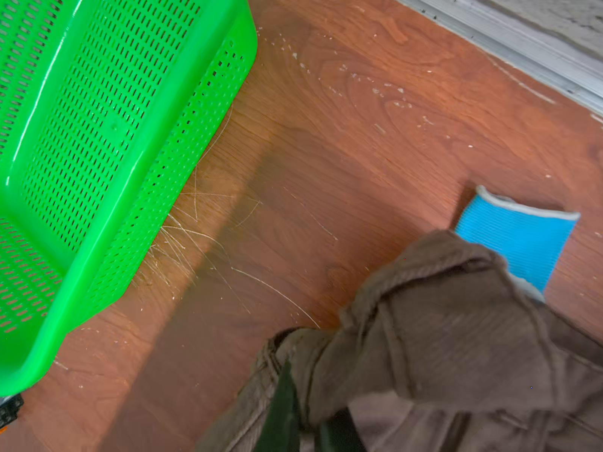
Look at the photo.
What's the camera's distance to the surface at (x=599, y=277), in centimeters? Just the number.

17.6

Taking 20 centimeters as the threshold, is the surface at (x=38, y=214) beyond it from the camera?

Yes.

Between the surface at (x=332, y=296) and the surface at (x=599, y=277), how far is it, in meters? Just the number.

0.195

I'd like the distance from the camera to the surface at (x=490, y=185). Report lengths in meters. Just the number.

0.189

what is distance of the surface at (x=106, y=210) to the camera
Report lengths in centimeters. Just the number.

15.5

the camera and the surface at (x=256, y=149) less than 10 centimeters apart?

No.

